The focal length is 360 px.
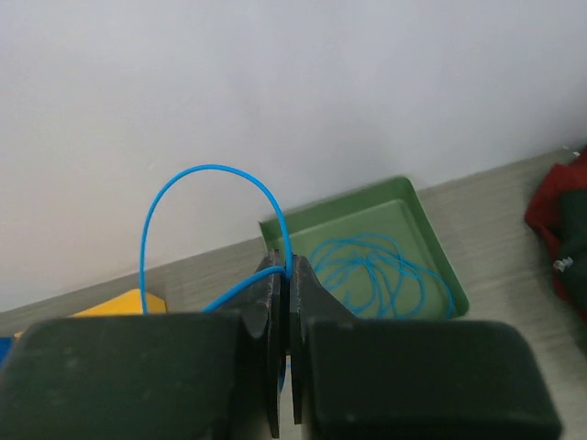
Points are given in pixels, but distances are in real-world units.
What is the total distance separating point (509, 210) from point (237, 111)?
0.37 metres

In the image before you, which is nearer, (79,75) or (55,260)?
(79,75)

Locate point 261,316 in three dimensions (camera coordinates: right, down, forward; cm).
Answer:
(-0.7, 2.2, 8.2)

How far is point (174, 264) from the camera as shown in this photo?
0.54 m

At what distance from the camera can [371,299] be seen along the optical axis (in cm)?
44.7

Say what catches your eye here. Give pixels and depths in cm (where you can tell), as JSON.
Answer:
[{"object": "green tray", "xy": [417, 211], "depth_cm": 44.8}, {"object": "thin blue cable", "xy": [215, 167]}]

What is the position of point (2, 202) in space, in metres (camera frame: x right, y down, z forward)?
(-0.284, -0.017, 0.345)

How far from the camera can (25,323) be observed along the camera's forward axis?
55.0 cm

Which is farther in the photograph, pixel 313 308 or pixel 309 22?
pixel 309 22

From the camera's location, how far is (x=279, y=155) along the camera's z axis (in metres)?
0.37

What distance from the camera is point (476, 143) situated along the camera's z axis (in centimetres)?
42.4

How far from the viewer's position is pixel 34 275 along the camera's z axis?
0.49 metres

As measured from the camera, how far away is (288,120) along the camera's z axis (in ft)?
1.08

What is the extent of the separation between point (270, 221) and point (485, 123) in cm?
27.4

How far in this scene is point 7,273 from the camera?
46.8 cm

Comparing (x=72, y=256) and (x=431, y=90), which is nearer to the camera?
(x=431, y=90)

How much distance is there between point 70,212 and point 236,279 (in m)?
0.22

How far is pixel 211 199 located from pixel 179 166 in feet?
0.23
